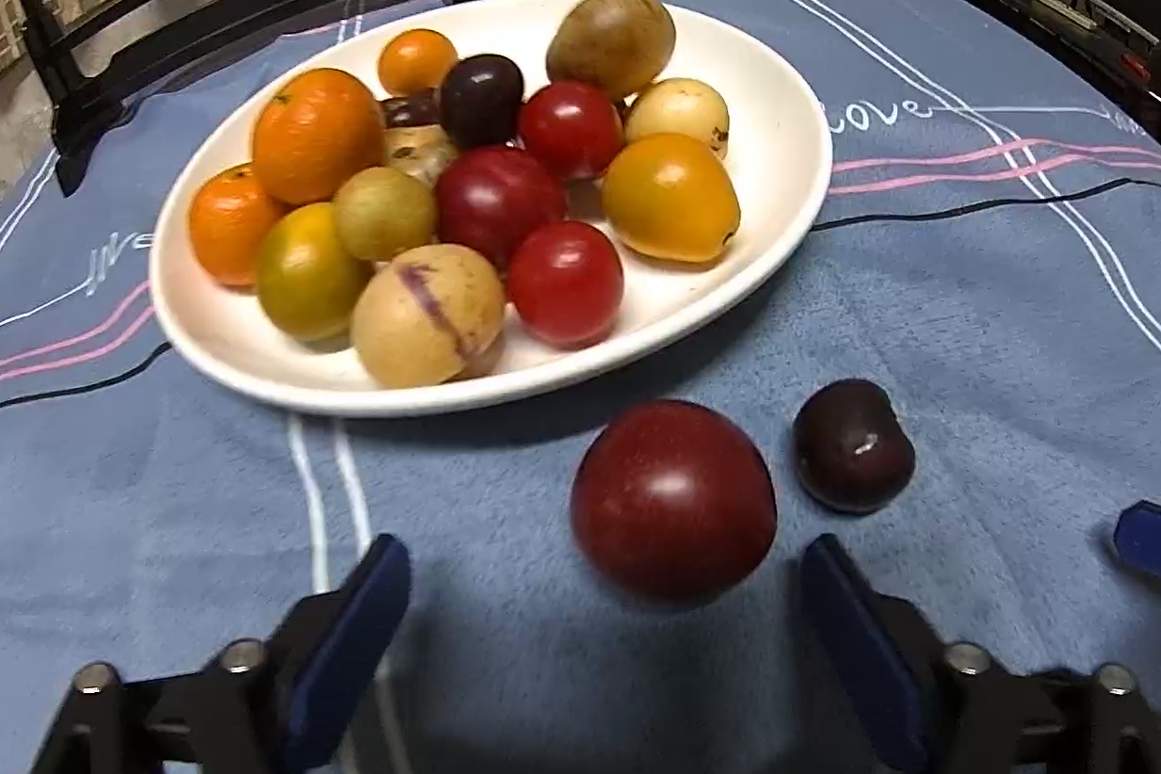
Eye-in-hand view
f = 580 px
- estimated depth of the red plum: 10.4 centimeters
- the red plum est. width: 4.2 centimeters
